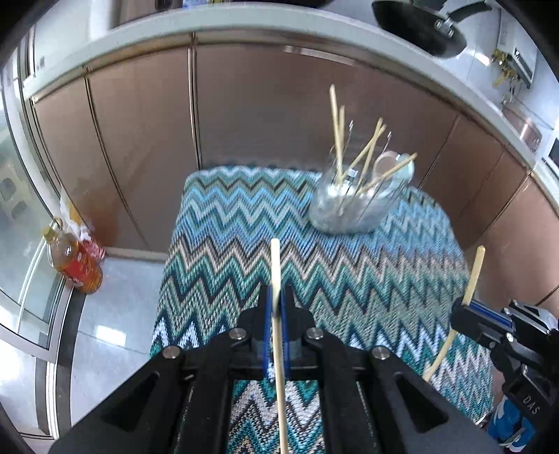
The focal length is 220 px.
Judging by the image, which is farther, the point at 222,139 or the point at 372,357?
the point at 222,139

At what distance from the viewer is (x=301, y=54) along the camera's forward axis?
256 mm

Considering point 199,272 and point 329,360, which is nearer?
point 329,360

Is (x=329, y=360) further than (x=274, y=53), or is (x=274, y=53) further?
(x=274, y=53)

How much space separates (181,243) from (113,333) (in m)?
0.645

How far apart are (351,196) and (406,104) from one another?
0.837 ft

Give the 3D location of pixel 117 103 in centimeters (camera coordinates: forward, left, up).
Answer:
(28.2, 32.4, 26.8)

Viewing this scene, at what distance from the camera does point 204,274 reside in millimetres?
279

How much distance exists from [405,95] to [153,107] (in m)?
0.489

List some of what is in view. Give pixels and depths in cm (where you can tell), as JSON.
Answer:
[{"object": "clear holder", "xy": [353, 205]}, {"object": "pale wooden chopstick", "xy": [277, 265], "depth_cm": 12.8}, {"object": "zigzag-patterned table cloth", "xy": [244, 224], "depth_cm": 34.1}, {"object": "oil bottle", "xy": [73, 258]}, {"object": "black pan", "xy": [422, 28]}]

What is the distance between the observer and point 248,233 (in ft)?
1.085

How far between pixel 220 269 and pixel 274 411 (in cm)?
20.0

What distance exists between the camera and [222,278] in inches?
11.04

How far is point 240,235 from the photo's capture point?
1.071 ft

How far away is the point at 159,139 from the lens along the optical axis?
14.58 inches

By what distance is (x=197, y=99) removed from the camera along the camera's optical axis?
31.5 cm

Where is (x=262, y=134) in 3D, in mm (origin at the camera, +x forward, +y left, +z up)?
(384, 28, 195)

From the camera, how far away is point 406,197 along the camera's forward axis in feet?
1.419
